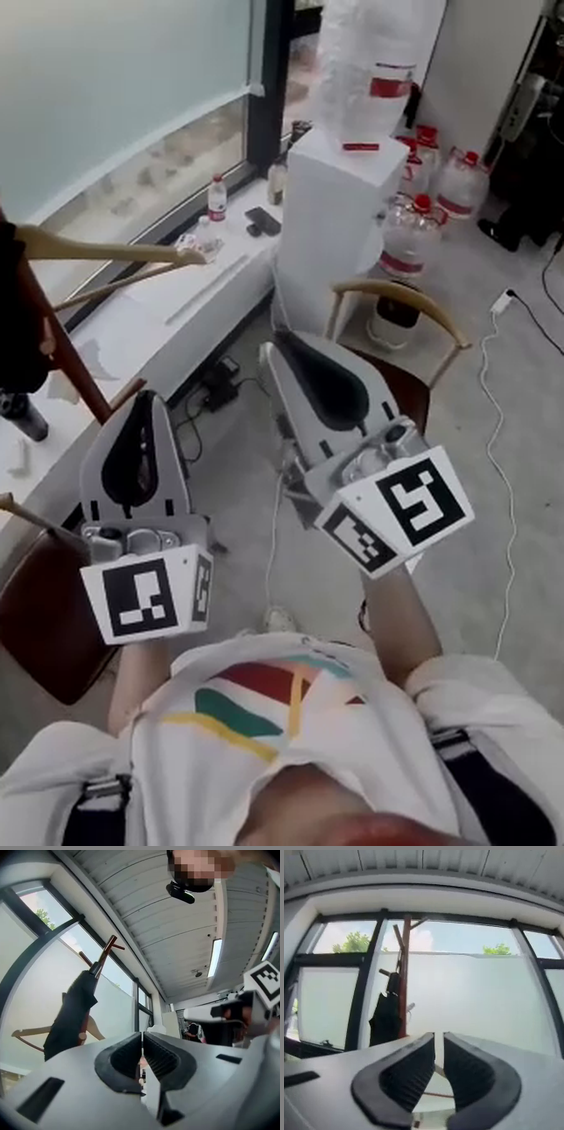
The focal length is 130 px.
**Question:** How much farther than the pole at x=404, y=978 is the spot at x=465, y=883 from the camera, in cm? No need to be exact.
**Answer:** 68 centimetres

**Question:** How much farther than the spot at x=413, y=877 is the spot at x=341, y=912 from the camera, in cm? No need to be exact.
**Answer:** 30 centimetres

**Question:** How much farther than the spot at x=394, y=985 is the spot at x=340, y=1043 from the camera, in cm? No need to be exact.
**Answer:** 66 centimetres

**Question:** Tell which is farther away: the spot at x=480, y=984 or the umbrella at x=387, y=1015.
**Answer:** the spot at x=480, y=984

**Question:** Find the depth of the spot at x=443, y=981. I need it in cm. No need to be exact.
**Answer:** 111 centimetres

